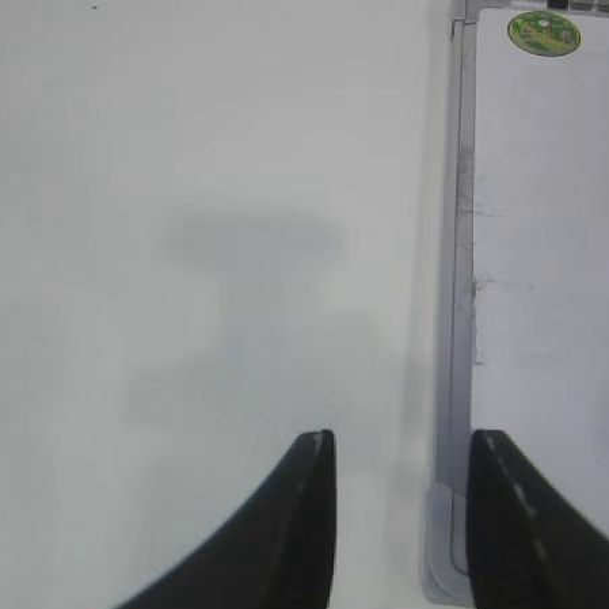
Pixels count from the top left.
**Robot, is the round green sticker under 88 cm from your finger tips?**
Yes.

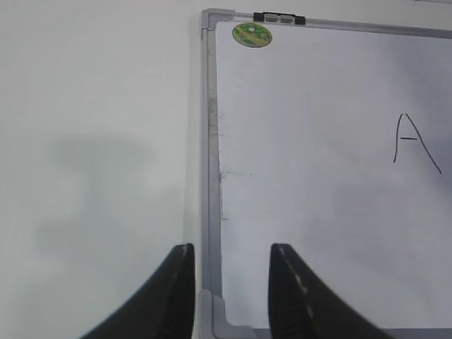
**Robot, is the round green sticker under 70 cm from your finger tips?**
Yes.

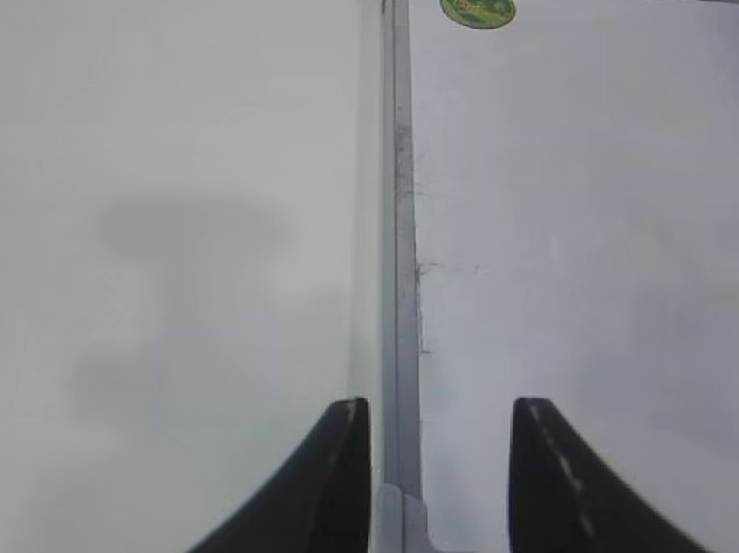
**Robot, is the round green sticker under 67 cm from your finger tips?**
Yes.

